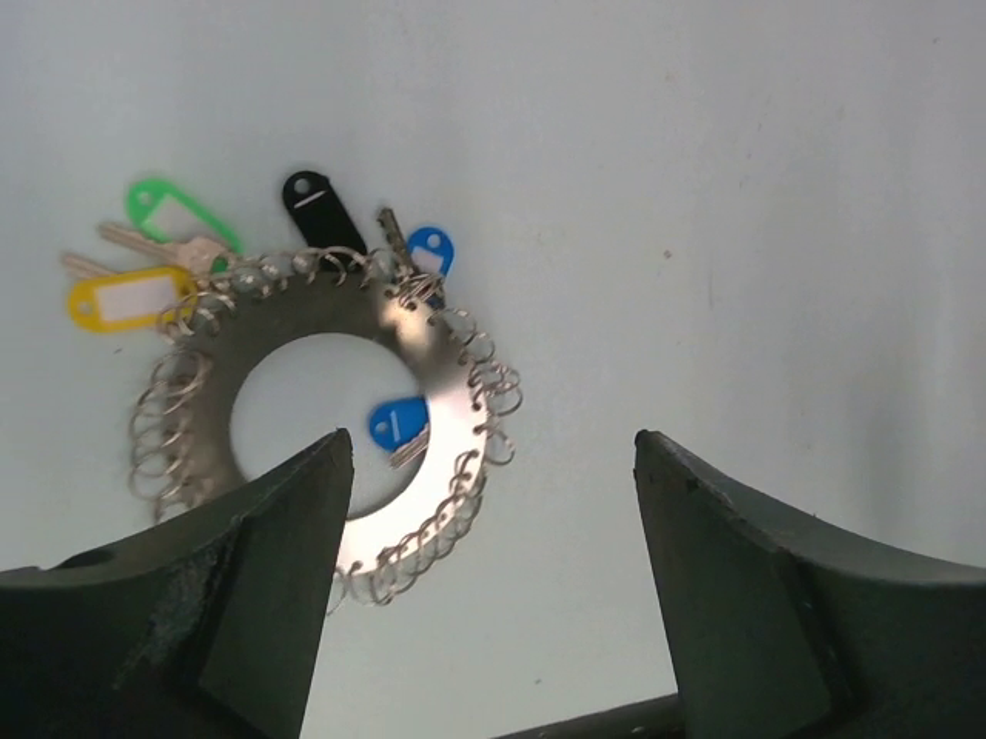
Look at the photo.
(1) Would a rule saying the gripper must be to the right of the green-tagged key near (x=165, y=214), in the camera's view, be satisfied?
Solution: yes
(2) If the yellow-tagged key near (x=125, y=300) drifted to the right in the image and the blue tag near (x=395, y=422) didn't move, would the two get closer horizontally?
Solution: yes
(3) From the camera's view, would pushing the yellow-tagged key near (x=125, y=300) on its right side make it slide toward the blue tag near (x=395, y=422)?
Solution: no
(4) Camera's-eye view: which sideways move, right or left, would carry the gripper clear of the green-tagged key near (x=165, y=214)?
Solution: right
